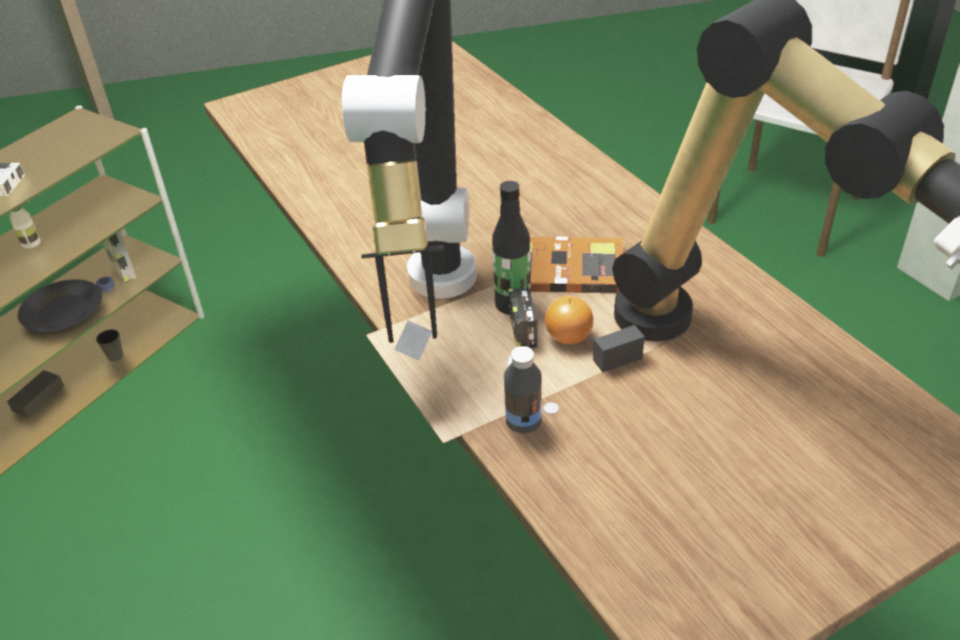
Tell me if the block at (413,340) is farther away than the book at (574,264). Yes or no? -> No.
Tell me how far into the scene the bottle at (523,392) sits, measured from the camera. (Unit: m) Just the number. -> 1.3
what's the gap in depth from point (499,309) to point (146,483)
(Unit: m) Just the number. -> 1.0
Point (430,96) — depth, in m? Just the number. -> 1.4
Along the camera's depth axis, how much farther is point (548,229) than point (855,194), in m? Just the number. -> 0.6
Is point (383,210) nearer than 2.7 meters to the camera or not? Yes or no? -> Yes.
